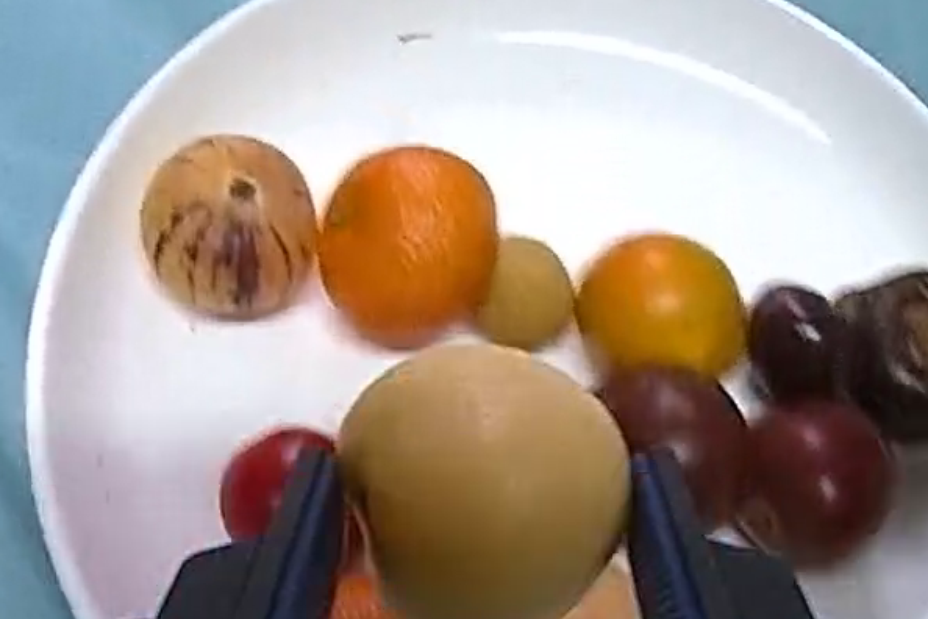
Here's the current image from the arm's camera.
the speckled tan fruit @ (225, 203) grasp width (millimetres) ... 40
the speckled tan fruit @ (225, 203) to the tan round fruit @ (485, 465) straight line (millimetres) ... 117
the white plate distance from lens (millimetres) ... 277
